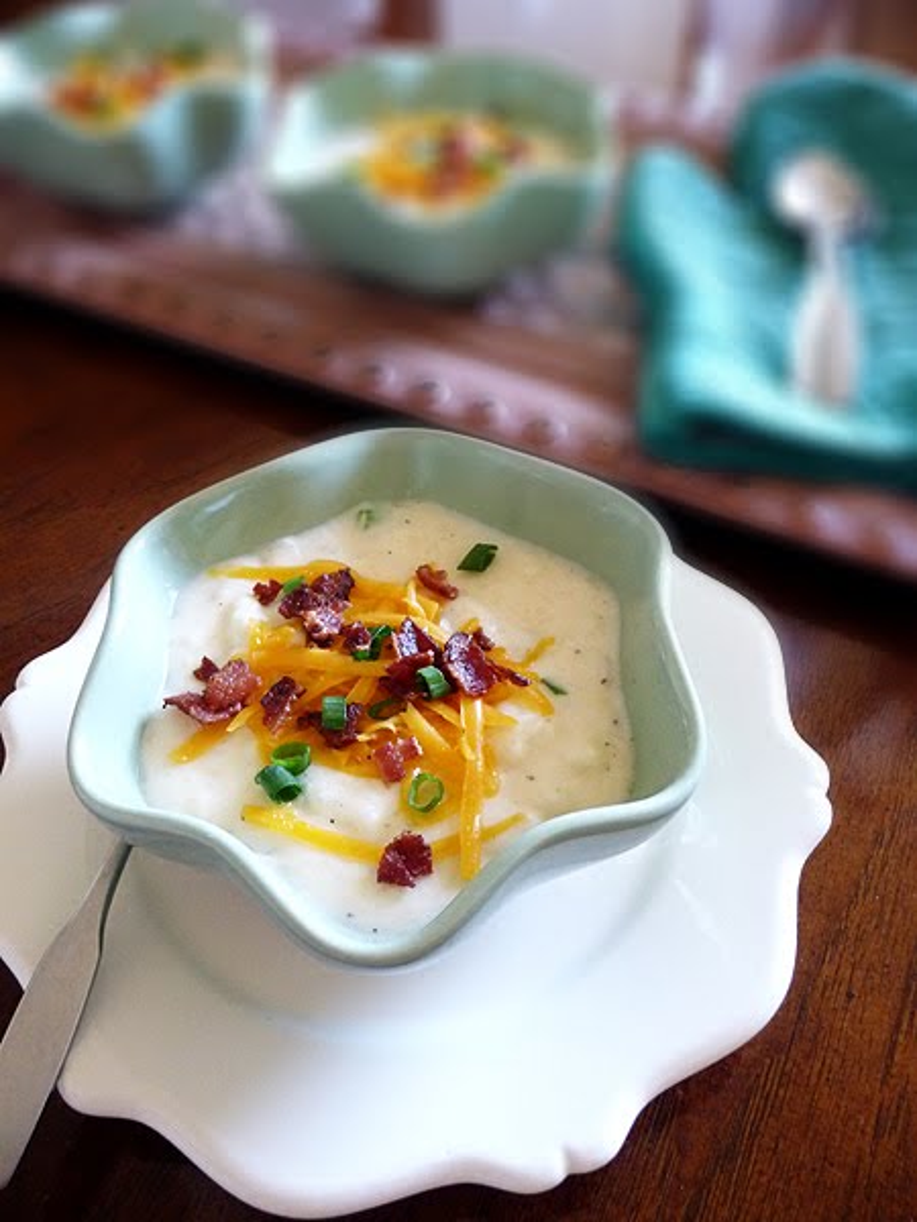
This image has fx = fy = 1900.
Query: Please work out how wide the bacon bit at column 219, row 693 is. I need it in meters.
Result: 0.014 meters.
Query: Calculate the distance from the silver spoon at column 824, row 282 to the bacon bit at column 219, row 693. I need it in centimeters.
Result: 36.9 centimeters.
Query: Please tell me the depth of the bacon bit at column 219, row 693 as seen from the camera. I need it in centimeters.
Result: 46.9 centimeters.
